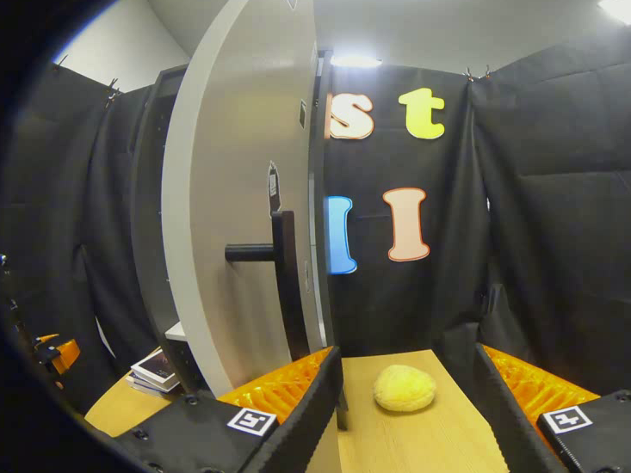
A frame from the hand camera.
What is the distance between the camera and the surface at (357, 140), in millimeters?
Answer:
I'd say 974 millimeters.
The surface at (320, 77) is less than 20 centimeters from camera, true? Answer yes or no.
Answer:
No
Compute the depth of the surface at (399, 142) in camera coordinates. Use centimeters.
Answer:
Depth: 96.6 centimeters.
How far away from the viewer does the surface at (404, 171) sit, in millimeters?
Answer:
Looks like 962 millimeters.
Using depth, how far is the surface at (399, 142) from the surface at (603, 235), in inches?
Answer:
Just about 31.4 inches.
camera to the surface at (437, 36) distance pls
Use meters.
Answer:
Somewhere near 0.987 meters.
